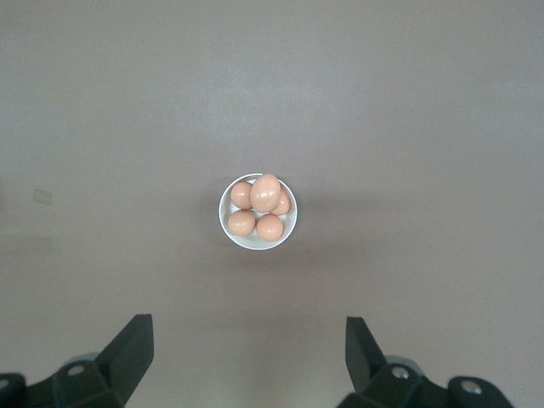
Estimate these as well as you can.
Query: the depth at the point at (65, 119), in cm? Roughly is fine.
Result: 52
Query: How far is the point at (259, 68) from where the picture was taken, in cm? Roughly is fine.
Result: 51
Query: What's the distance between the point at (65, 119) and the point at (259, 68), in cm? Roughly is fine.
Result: 32
